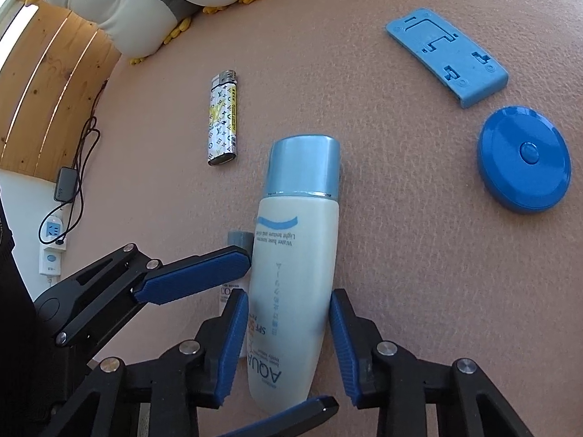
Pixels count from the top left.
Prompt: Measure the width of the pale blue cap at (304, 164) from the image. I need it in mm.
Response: Close to 32 mm.

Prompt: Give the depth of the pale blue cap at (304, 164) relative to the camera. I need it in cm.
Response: Depth: 11.2 cm.

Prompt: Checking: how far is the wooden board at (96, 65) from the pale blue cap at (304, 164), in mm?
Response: ~603 mm

